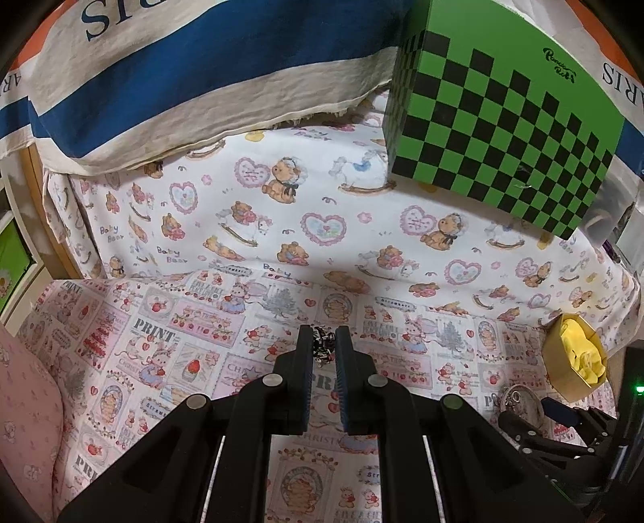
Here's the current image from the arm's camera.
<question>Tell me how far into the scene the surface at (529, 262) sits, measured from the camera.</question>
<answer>17.4 centimetres</answer>
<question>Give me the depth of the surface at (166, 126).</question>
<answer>13.5 centimetres</answer>
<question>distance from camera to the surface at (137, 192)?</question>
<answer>20.0 centimetres</answer>
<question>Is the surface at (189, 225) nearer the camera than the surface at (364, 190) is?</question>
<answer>No</answer>
